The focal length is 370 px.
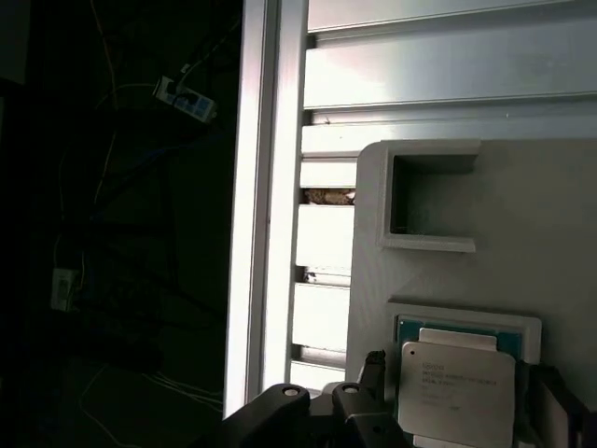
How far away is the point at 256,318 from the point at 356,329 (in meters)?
0.047

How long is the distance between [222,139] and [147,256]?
1.402 feet

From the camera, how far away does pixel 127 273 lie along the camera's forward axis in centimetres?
116.2

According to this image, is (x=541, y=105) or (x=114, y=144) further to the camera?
(x=114, y=144)

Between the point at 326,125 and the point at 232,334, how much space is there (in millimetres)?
107

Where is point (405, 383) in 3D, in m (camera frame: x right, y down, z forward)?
(0.046, 0.065, 0.157)

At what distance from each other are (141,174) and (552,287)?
118.1cm

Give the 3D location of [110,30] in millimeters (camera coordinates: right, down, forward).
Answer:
(-622, -670, 1221)

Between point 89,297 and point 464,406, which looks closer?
point 464,406

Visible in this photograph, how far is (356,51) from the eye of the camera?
162mm

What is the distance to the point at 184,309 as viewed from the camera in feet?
3.521

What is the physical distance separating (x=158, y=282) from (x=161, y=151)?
15.52 inches

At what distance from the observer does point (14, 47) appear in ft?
3.955

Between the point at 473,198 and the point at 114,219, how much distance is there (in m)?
1.235

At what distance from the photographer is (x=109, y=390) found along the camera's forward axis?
3.882 feet

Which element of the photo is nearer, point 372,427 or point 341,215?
point 372,427

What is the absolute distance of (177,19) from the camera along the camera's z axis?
1.099m

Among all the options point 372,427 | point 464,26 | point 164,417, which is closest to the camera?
point 372,427

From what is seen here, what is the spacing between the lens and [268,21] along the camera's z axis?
175 mm

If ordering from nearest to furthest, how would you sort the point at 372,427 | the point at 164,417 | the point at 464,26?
the point at 372,427
the point at 464,26
the point at 164,417

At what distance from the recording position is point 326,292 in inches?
6.59

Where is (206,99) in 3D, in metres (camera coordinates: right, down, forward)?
(-0.255, -0.373, 1.044)

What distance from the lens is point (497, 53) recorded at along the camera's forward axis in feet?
0.450
